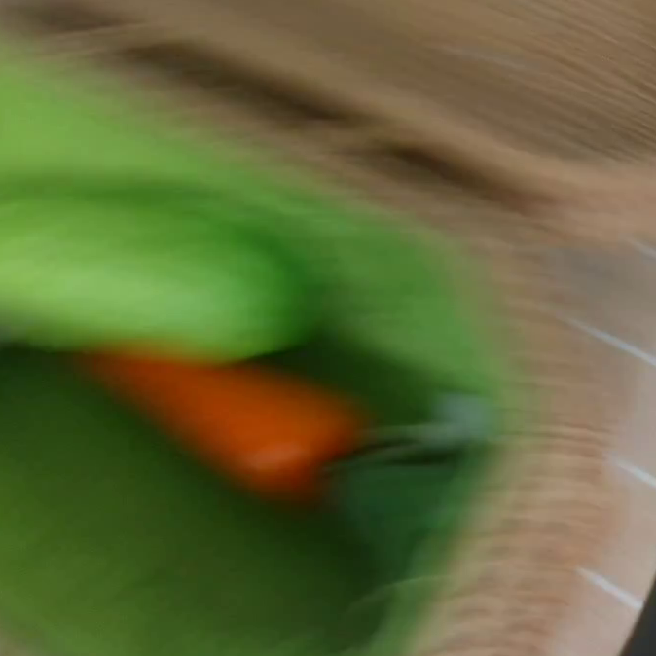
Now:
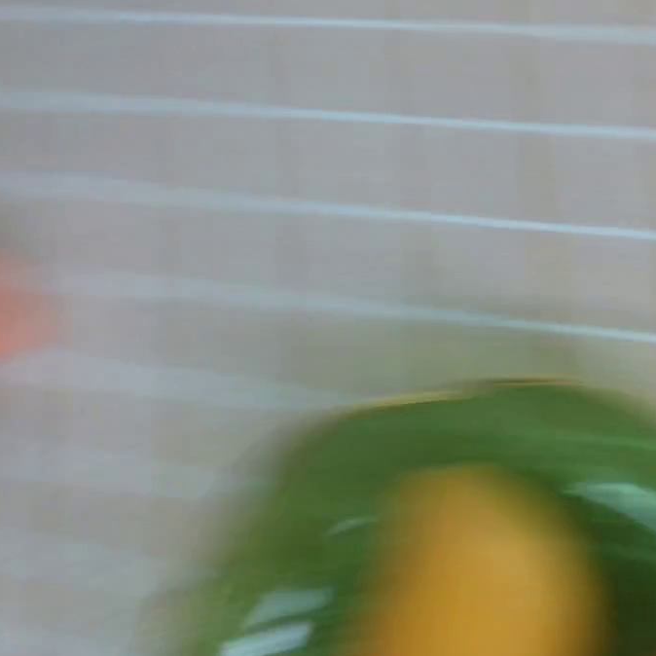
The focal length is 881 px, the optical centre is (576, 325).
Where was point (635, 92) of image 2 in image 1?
out of view
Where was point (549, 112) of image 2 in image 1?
out of view
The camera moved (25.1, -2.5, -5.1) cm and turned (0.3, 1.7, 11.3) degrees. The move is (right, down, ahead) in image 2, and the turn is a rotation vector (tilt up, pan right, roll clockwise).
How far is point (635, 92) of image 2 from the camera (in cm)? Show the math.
Match in image 1: out of view, so can't triangulate
Depth by eye ≈ 37.2 cm
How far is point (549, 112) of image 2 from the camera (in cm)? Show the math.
Match in image 1: out of view, so can't triangulate
Depth by eye ≈ 37.6 cm
